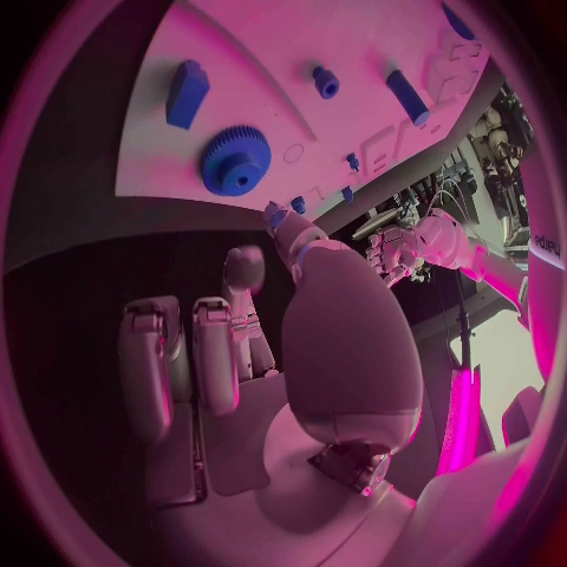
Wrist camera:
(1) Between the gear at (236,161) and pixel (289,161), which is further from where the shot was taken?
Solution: Pixel (289,161) is further.
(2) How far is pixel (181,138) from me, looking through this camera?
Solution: I'd say 8 centimeters.
